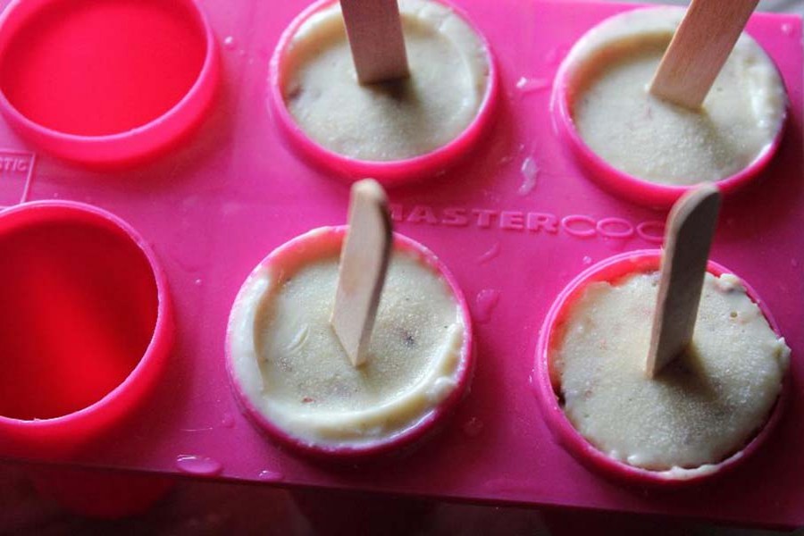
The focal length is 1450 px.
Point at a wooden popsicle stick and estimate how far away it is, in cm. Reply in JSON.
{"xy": [682, 273], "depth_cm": 28.1}
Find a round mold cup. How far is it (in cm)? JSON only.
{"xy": [566, 426], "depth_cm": 29.9}
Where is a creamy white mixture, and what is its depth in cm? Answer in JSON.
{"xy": [321, 364], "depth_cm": 30.9}
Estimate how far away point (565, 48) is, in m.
0.344
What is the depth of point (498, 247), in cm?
32.4
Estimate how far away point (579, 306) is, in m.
0.314
